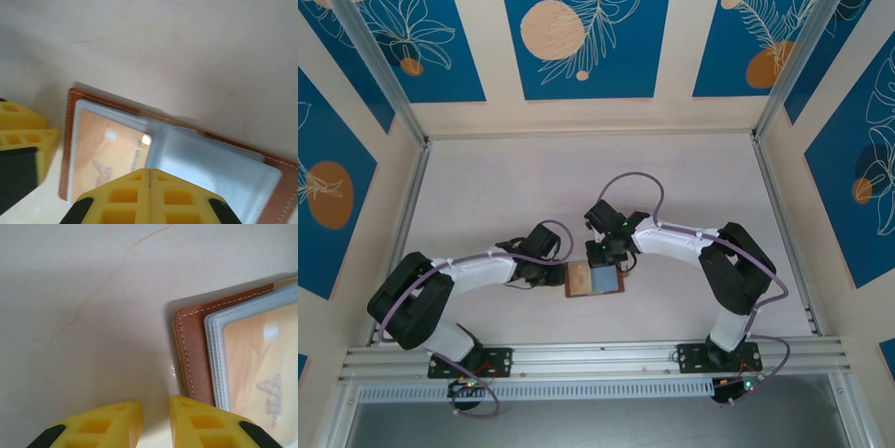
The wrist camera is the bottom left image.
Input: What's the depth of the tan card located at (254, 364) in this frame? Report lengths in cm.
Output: 9.9 centimeters.
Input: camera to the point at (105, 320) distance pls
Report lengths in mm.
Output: 73 millimeters.
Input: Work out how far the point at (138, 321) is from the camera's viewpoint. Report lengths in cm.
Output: 7.7 centimeters.
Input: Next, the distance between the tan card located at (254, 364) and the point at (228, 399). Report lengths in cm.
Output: 2.4 centimeters.
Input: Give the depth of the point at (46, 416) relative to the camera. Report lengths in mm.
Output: 75 millimeters.
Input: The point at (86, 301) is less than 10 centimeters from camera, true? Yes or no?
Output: Yes.
